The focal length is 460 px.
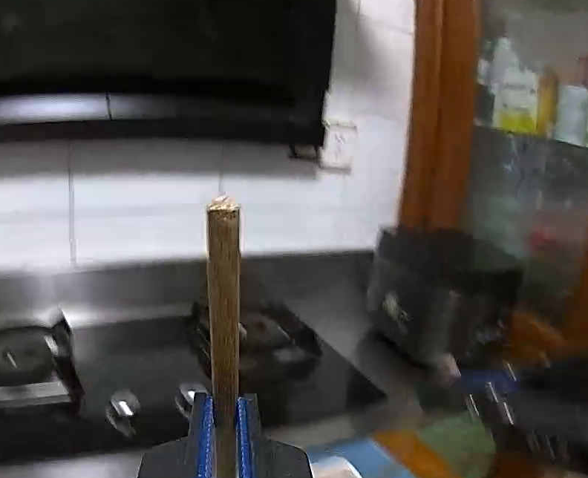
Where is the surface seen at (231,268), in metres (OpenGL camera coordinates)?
(-0.013, -0.006, -0.094)

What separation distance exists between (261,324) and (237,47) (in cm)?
54.8

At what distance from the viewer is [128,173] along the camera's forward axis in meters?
0.903

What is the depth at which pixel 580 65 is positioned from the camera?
819mm

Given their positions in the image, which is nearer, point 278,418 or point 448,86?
point 278,418

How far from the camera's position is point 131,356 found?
777mm

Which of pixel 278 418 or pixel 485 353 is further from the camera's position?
pixel 485 353

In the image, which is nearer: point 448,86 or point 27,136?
point 27,136

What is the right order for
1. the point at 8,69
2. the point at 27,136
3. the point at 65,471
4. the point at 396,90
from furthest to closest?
the point at 396,90 > the point at 27,136 > the point at 8,69 > the point at 65,471

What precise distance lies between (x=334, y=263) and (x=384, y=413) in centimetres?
53.0

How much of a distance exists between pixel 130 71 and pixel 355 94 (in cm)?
57.2

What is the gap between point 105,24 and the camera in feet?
2.356

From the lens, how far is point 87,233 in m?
0.891

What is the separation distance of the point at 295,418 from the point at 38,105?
722 millimetres

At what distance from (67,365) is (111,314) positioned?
278 millimetres

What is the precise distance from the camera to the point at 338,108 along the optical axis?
110.0 cm

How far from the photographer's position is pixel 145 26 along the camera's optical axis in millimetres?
754

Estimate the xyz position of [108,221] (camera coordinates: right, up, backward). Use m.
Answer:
(-0.387, 0.042, -0.907)

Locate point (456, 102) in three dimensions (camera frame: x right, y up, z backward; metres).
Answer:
(0.427, 0.360, -1.108)

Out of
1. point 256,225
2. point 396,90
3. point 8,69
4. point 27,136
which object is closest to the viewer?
point 8,69

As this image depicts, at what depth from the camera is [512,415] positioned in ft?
0.520

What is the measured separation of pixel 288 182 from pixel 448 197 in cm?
42.6

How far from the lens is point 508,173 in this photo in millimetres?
1019
